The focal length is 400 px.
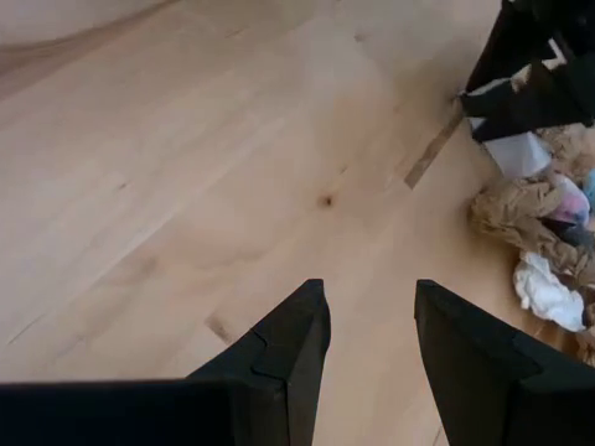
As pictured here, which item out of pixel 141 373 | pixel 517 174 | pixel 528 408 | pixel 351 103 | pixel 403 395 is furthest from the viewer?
pixel 517 174

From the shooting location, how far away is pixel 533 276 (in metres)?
0.278

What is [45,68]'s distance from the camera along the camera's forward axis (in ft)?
0.614

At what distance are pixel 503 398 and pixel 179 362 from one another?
14.9cm

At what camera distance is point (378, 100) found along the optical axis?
0.920 ft

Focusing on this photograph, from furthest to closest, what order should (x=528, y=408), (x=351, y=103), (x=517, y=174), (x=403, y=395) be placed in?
(x=517, y=174)
(x=351, y=103)
(x=403, y=395)
(x=528, y=408)

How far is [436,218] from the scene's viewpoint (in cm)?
27.5

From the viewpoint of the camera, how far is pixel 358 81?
0.277 m

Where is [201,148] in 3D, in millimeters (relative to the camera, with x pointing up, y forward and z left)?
(38, 210, 48)

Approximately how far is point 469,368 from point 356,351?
15.5 cm

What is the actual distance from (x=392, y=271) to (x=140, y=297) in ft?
0.465

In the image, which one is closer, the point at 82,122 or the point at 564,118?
the point at 82,122

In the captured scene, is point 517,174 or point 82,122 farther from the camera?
point 517,174

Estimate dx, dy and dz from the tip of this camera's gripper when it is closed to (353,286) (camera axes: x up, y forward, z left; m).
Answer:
(-0.016, 0.121, -0.012)

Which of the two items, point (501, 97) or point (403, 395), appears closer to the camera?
point (403, 395)

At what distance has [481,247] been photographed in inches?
11.38

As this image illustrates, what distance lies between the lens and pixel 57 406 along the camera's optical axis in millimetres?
37

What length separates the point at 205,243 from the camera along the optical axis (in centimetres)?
19.7

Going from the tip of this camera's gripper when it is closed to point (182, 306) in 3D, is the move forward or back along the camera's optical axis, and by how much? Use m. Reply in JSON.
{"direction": "forward", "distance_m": 0.077}

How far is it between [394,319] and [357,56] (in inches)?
7.20

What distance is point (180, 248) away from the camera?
19.2 cm

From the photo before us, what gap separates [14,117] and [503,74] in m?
0.319

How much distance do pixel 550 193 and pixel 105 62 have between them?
12.61 inches

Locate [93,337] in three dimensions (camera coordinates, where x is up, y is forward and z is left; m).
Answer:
(-0.046, 0.167, 0.080)

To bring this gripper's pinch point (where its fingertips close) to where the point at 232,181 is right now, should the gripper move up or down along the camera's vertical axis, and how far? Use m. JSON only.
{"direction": "up", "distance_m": 0.042}

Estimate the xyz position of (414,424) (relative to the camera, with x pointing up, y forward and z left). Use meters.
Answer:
(-0.115, 0.222, -0.067)

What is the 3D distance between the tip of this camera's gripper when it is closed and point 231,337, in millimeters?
103
